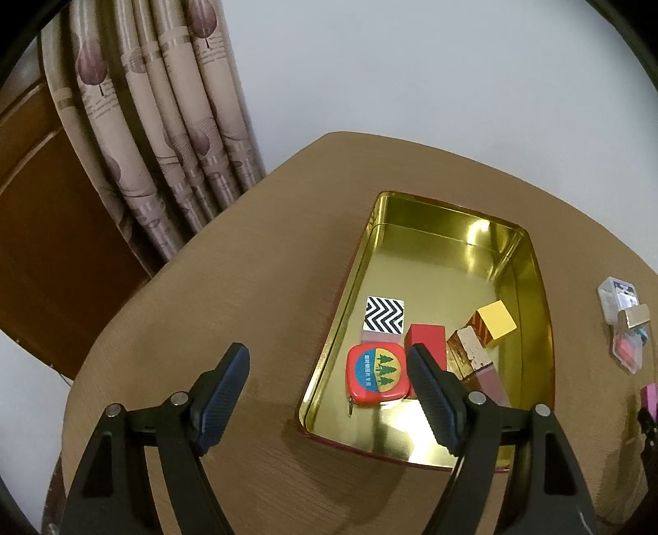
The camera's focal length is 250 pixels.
Operator: The surface at <408, 246>: more than 40 centimeters from the lens or not? (Y/N)
Robot: N
Operator: Work out how much farther the surface at <250, 178> lies from the camera than the surface at <243, 320> does. (in cm)
Robot: ~48.5 centimeters
Operator: Distance of the surface at <521, 201> relative to the surface at <243, 320>? (in cm)
Robot: ~43.7 centimeters
Operator: Quick one: depth of the surface at <172, 222>? (in cm)
Robot: ~60.9 centimeters
